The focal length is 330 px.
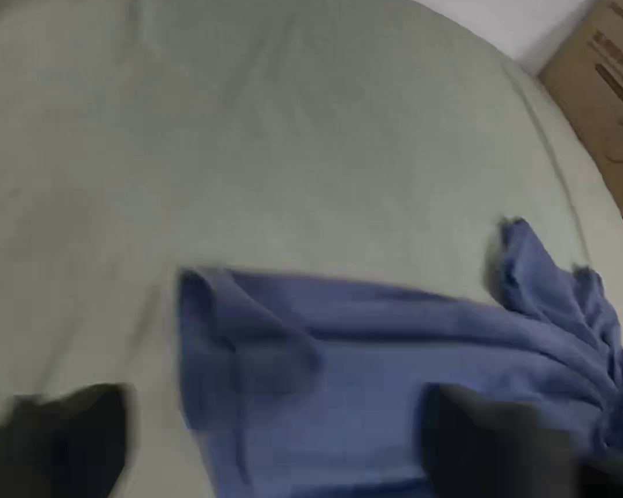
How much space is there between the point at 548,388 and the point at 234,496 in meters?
0.259

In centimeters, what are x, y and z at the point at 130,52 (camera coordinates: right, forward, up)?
(-16.1, 23.5, 18.2)

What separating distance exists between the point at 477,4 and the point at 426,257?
986 millimetres

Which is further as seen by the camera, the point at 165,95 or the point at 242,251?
the point at 165,95

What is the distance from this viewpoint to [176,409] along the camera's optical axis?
0.444 feet

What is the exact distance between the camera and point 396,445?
159 millimetres

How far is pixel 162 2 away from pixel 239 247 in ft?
1.150

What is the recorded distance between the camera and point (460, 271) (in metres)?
0.242

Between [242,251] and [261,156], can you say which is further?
[261,156]

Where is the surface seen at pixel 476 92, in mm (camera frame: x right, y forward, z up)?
(282, 472, 257)

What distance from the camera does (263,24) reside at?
1.097 feet

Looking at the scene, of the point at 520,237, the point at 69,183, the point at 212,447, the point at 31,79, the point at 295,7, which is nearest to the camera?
the point at 212,447

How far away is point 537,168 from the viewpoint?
0.420m

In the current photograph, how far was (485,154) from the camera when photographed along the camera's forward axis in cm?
35.9

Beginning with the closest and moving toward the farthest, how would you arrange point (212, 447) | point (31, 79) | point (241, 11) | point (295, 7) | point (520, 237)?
point (212, 447), point (31, 79), point (520, 237), point (241, 11), point (295, 7)

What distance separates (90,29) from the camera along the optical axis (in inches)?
9.33

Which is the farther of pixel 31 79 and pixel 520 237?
pixel 520 237

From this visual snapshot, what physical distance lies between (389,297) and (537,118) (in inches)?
25.69

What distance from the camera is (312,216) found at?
8.42 inches

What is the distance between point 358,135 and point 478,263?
0.490ft

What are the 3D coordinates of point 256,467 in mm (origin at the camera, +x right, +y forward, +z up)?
(-23, 130, -102)

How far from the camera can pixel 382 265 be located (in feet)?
0.706

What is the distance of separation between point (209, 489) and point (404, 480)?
0.355 ft
